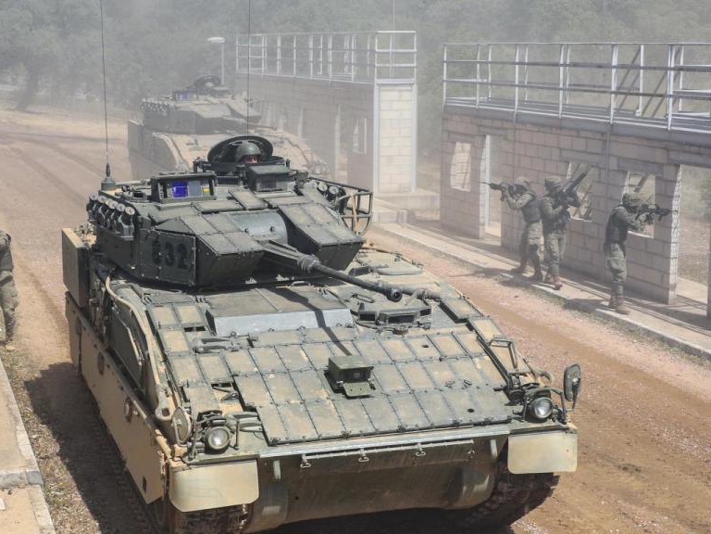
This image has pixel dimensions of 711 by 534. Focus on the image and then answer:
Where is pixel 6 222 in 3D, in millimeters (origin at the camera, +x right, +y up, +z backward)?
(-7434, 936, -25019)

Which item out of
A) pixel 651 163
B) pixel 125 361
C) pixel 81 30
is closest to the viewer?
pixel 125 361

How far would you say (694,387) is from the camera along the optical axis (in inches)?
552

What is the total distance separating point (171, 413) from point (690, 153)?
449 inches

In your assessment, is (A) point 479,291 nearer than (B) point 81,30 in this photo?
Yes

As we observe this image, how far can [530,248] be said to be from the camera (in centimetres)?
1992

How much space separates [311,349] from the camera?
364 inches

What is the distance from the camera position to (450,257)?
21.9m

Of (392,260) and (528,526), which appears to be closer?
(528,526)

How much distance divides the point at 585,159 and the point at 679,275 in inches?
109

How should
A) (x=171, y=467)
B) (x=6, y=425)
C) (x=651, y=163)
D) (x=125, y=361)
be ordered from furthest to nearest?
(x=651, y=163)
(x=6, y=425)
(x=125, y=361)
(x=171, y=467)

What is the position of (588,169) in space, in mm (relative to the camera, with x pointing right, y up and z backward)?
(3970, 1666, -20339)

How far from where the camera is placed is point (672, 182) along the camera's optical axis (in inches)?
709

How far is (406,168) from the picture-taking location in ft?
97.5

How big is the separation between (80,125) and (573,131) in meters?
29.3

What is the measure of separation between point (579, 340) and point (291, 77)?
22058 mm

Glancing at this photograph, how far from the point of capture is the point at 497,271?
2072 centimetres

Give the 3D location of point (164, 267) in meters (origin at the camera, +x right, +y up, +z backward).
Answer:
(-1.69, 0.00, -10.46)

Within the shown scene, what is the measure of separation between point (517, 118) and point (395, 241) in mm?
3410

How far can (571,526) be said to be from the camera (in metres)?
10.0

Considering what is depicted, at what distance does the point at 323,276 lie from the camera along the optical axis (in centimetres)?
1088

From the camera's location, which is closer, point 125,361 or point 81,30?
point 125,361

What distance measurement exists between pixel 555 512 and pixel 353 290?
8.51ft
